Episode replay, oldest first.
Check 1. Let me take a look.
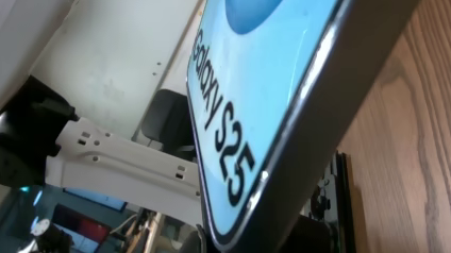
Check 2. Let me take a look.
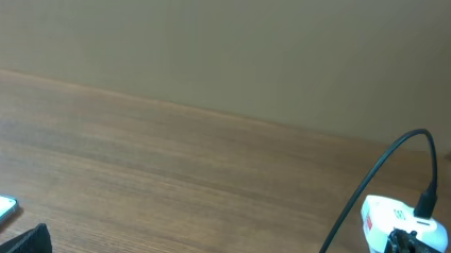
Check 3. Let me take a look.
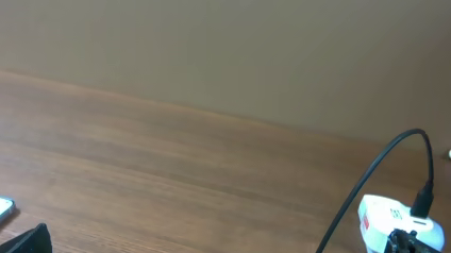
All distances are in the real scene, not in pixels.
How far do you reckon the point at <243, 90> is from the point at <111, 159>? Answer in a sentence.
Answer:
The actual distance between the point at <243, 90> and the point at <111, 159> is close to 0.268 m.
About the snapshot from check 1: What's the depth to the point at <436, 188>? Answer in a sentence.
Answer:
Along the camera's viewing axis, the point at <436, 188> is 0.346 m out.
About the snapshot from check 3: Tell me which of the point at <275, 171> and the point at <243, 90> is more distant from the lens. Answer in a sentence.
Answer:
Checking the point at <275, 171> against the point at <243, 90>, the farther from the camera turns out to be the point at <243, 90>.
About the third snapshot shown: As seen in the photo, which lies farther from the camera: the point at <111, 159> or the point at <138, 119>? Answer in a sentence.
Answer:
Measured from the camera, the farther of the point at <111, 159> and the point at <138, 119> is the point at <138, 119>.
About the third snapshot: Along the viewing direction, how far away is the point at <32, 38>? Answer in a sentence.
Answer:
Seen from the camera, the point at <32, 38> lies at a depth of 0.635 m.
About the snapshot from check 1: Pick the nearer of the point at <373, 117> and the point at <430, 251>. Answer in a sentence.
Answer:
Between the point at <373, 117> and the point at <430, 251>, the one more in the foreground is the point at <430, 251>.
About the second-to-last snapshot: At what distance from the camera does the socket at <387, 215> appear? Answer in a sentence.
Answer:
The z-distance from the camera to the socket at <387, 215> is 0.332 m.
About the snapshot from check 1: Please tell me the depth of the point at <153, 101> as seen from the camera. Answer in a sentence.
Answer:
Measured from the camera, the point at <153, 101> is 2.594 m away.
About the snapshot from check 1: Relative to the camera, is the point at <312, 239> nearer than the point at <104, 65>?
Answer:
Yep
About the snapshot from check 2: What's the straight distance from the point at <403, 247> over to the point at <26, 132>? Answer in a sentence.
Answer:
The distance separating the point at <403, 247> and the point at <26, 132> is roughly 0.515 m.
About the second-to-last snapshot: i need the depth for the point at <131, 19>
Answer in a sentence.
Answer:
The range from the camera to the point at <131, 19> is 0.592 m.
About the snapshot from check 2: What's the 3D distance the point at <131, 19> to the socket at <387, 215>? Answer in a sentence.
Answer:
The straight-line distance between the point at <131, 19> and the socket at <387, 215> is 0.492 m.
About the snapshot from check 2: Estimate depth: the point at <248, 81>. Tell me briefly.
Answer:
The point at <248, 81> sits 0.605 m from the camera.
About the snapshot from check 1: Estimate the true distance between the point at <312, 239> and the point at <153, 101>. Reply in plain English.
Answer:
Straight-line distance, the point at <312, 239> to the point at <153, 101>: 2.299 m.
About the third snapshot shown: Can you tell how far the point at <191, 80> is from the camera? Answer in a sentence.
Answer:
The distance between the camera and the point at <191, 80> comes out to 0.620 m.
